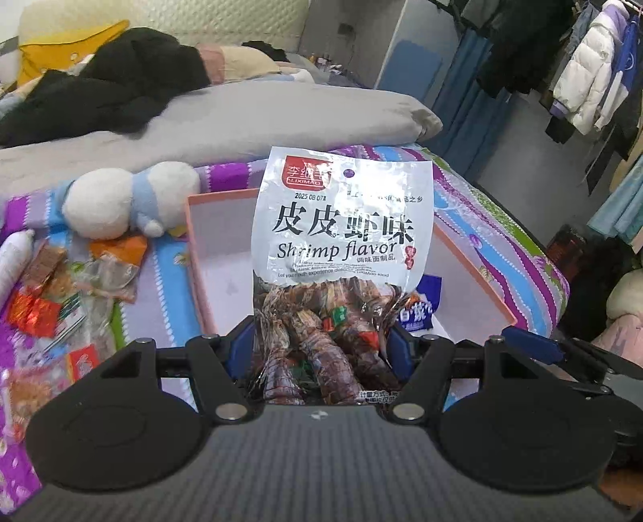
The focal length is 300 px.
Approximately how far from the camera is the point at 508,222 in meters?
0.792

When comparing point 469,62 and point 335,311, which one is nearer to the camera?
point 335,311

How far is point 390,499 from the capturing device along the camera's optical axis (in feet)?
0.117

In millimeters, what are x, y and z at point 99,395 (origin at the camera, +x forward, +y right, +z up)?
(53, -55, -36)

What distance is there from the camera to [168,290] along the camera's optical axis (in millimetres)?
371

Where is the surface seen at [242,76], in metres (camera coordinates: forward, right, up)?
(0.966, -0.298, 0.663)

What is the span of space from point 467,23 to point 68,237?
1832 millimetres

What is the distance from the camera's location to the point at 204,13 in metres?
1.215

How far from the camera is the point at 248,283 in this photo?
419mm

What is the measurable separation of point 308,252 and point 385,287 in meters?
0.046

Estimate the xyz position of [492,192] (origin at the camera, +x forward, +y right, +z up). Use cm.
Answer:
(215.8, 140.5, 49.3)

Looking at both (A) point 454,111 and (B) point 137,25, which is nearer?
(B) point 137,25

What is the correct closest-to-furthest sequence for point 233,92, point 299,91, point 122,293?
point 122,293 < point 233,92 < point 299,91

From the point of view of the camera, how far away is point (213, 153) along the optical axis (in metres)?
0.543

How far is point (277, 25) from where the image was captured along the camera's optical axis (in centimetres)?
150.3

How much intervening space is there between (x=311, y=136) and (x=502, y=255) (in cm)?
54.4

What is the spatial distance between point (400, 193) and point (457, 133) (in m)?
2.440

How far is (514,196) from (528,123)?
1.999ft

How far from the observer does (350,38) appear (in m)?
1.778

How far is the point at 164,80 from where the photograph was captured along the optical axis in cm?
65.4

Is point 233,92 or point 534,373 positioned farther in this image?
point 233,92

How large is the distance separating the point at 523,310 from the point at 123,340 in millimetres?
689

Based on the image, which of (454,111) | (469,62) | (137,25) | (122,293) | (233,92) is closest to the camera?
(122,293)
